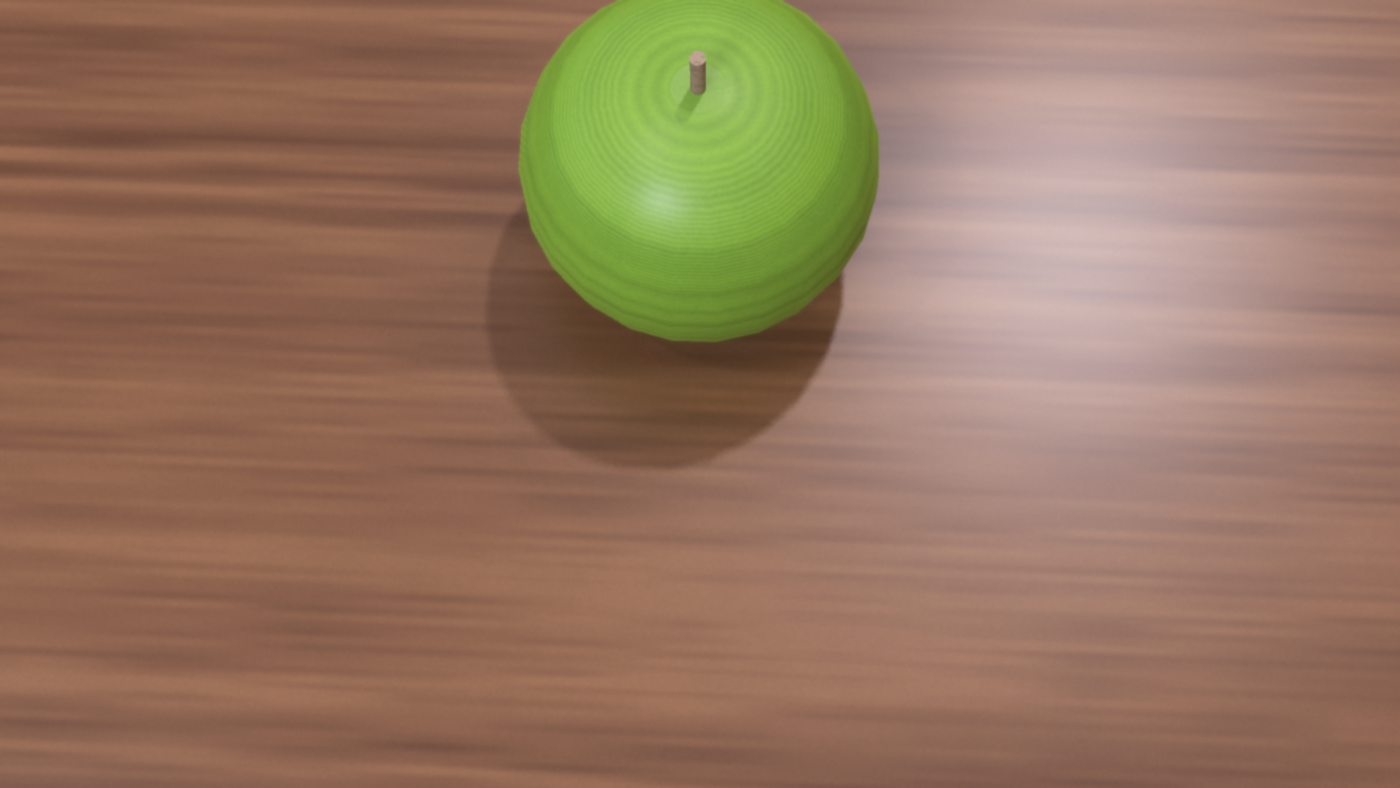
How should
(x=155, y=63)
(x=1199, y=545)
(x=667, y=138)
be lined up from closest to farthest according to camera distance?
1. (x=667, y=138)
2. (x=1199, y=545)
3. (x=155, y=63)

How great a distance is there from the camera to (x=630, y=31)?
38.5 cm

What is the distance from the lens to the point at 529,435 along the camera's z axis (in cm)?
41.8

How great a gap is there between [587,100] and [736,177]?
28 millimetres

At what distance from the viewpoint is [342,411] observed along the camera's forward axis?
1.377 feet

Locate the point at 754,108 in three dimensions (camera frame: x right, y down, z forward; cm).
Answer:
(0.9, -4.5, 37.8)

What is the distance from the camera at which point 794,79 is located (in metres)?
0.38

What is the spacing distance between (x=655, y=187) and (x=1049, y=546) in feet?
0.31

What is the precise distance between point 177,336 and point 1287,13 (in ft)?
0.69

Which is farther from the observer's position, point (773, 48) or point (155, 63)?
point (155, 63)

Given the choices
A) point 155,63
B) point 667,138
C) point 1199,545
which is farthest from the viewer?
point 155,63

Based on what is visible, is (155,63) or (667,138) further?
(155,63)

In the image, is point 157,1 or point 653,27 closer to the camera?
point 653,27

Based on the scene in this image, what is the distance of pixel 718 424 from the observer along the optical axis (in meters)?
0.42

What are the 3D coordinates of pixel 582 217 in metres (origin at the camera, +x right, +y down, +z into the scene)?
(-0.019, -0.028, 0.384)

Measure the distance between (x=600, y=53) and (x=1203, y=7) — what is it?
125 millimetres

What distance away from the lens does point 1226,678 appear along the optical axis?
15.87 inches

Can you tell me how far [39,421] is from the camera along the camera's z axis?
0.42 metres

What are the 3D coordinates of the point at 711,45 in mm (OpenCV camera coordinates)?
(2, -55, 381)

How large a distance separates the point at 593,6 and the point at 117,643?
0.14 m

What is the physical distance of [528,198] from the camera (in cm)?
39.6

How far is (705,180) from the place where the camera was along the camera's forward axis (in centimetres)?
37.6
